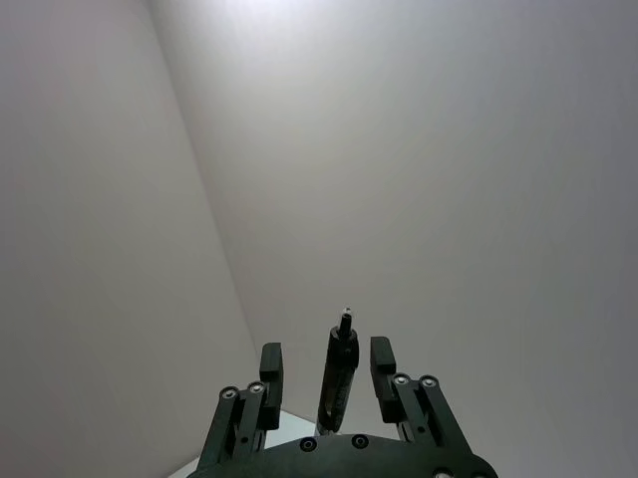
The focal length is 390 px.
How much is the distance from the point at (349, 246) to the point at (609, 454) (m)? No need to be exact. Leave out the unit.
0.42
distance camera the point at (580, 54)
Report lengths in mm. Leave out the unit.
353
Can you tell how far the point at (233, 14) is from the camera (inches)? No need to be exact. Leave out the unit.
27
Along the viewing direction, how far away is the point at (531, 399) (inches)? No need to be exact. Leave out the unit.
19
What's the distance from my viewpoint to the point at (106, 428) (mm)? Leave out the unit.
765
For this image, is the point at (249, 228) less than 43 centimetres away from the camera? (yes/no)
no
